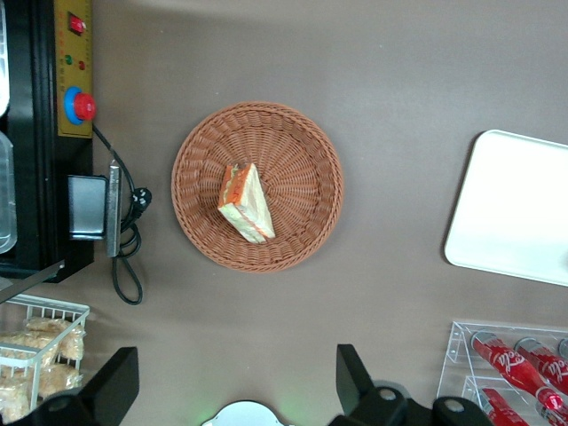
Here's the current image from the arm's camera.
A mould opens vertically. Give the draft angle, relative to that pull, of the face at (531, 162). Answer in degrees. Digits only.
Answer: 90
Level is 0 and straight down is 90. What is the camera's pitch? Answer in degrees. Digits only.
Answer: 80
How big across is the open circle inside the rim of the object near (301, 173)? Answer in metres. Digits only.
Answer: 0.27
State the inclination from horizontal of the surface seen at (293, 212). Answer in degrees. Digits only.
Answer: 1
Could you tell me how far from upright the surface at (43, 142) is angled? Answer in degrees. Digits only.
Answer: 30
